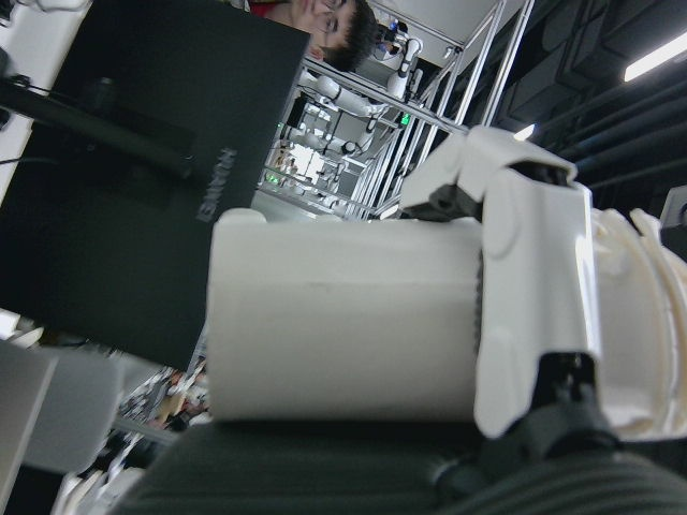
### Is the point at 643,414 farther from the camera than the point at 363,33, or is it the other way around?
the point at 363,33

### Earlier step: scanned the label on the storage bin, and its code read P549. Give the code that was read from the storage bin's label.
P549

### Distance of the point at 345,318 from the lens? Round it.
5 in

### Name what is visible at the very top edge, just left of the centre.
A person with dark hair

### What's the camera's distance to the point at 564,374? Round it.
4 in

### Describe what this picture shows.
A close-up of white and black robot hardware fills the foreground, with a black panel on the left, a person at the top, and metal railings and white robot arms in a cluttered workspace behind.

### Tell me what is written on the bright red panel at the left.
The large panel at the left is black, not red.

